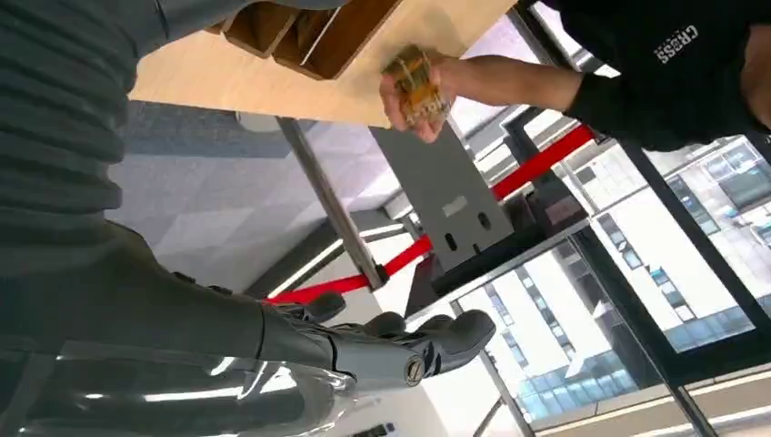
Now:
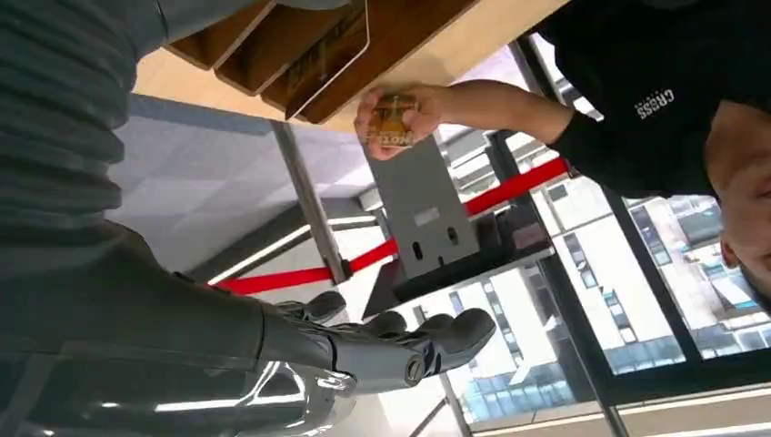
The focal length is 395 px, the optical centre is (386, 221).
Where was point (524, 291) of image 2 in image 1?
[565, 281]
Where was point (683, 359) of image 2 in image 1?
[752, 327]
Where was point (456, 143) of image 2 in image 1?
[477, 135]
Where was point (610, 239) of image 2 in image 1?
[650, 213]
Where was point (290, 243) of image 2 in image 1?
[325, 260]
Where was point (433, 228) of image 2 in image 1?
[463, 217]
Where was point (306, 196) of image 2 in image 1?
[333, 208]
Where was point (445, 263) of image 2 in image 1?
[481, 250]
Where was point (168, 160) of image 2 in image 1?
[198, 193]
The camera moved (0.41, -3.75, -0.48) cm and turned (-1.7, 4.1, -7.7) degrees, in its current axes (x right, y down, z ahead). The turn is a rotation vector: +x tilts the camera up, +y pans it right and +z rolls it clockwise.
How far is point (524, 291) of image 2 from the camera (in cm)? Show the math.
In image 1: (565, 281)
Lens distortion: small
Without the rotation = (565, 281) rotated by (1.7, -4.1, 7.7) degrees = (523, 288)
Shift in y = 288 - 291 = -3 px, too small to triangulate
Depth by eye ≈ 377.2 cm
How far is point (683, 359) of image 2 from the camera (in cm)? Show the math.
In image 1: (752, 327)
Lens distortion: small
Without the rotation = (752, 327) rotated by (1.7, -4.1, 7.7) degrees = (685, 352)
Shift in y = 352 - 359 = -7 px, too small to triangulate
Depth by eye ≈ 286.2 cm
